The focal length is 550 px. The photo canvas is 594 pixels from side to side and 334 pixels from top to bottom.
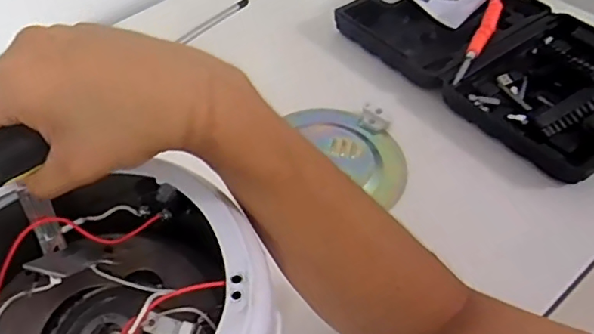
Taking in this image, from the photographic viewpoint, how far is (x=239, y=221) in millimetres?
312

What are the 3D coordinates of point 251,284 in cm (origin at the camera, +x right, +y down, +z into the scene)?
(-2.4, 6.0, 28.3)

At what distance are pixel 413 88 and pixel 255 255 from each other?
1.256ft

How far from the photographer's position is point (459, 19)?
666 mm

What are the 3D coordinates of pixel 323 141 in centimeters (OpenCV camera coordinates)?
(2.6, -2.6, 57.5)

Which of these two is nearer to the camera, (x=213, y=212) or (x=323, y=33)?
(x=213, y=212)

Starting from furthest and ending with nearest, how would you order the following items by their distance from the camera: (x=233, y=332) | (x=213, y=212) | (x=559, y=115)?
(x=559, y=115)
(x=213, y=212)
(x=233, y=332)

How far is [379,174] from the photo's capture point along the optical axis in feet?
1.836

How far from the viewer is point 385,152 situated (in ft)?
1.886

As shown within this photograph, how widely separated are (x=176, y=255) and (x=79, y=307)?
0.078m

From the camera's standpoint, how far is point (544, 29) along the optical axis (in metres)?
0.680

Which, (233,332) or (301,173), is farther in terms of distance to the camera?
(301,173)

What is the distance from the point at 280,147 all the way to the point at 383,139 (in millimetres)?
302

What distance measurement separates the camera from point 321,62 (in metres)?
0.673

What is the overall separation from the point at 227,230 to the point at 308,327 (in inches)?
6.04

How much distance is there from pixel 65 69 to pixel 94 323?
6.82 inches

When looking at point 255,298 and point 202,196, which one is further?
point 202,196

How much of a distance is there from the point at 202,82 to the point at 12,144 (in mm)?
101

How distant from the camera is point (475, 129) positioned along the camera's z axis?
599 millimetres

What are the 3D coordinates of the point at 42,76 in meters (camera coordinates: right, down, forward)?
(-0.120, -0.043, 0.251)

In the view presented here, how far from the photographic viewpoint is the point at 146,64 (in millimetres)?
271

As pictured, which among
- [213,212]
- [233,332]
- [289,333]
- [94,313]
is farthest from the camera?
[289,333]

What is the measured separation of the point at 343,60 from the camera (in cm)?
66.1
